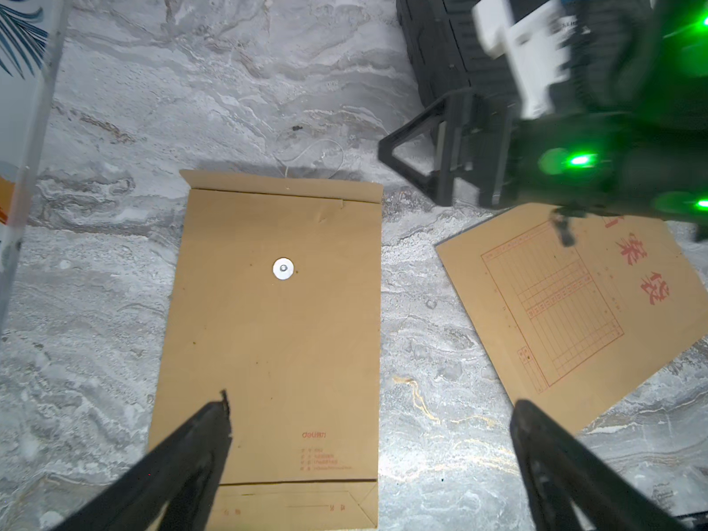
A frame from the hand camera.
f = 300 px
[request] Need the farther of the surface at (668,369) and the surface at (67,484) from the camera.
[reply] Of the surface at (668,369) and the surface at (67,484), the one with the larger depth is the surface at (668,369).
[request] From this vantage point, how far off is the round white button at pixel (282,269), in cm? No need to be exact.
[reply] Relative to the camera, the round white button at pixel (282,269) sits at a depth of 36 cm.
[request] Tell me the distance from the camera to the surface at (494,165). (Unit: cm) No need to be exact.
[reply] The z-distance from the camera to the surface at (494,165) is 18 cm.
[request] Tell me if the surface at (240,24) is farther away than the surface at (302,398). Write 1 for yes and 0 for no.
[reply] 1
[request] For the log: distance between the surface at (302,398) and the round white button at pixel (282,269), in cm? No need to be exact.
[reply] The Euclidean distance from the surface at (302,398) to the round white button at pixel (282,269) measures 14 cm.
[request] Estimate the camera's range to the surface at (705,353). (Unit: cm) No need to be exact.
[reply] The surface at (705,353) appears at a camera distance of 39 cm.
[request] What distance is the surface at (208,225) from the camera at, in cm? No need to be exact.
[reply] The surface at (208,225) has a depth from the camera of 36 cm.
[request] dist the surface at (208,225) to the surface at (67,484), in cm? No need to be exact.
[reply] distance from the surface at (208,225) to the surface at (67,484) is roughly 27 cm
